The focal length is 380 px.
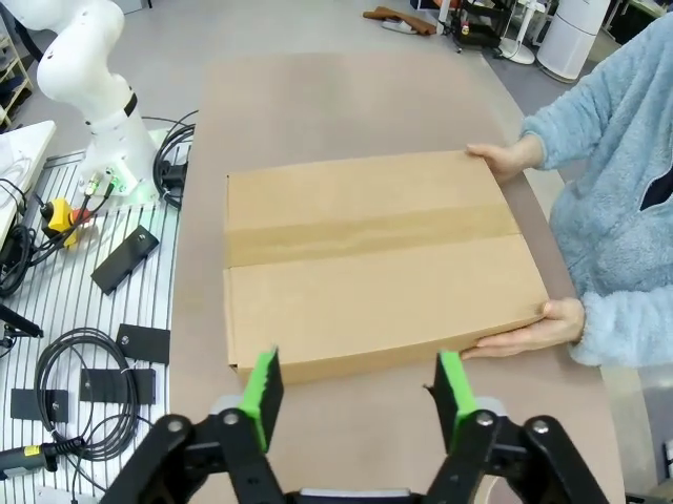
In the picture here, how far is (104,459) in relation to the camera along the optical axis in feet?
1.56

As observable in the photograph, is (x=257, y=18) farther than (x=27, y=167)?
Yes

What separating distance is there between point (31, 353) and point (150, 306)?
29.7 cm

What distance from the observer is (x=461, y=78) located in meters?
0.76

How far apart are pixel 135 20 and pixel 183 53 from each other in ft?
3.82

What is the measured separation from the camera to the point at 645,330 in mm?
339

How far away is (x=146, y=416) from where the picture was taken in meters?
0.53

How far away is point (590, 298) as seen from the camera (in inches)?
15.22

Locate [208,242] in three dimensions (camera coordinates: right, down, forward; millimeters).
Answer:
(-187, -28, 523)

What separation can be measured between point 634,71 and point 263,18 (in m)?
2.93

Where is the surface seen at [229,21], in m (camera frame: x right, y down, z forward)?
(-0.881, -1.960, 2.542)

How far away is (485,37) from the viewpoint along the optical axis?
2.37m

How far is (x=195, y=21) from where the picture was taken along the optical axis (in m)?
2.56

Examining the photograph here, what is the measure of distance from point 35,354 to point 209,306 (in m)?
0.45

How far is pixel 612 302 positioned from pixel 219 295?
50.8 centimetres

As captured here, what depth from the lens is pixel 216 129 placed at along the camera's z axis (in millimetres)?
640

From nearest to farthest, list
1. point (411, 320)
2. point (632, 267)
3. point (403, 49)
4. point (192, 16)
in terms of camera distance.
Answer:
1. point (411, 320)
2. point (632, 267)
3. point (403, 49)
4. point (192, 16)

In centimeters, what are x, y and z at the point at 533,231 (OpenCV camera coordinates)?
(32.0, -4.8, 55.5)

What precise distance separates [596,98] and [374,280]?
0.50 m

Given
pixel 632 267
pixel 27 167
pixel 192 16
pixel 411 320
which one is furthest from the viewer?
pixel 192 16

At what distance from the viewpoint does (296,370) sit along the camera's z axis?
365mm

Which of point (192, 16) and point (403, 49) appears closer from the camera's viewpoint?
point (403, 49)

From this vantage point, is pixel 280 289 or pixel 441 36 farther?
pixel 441 36
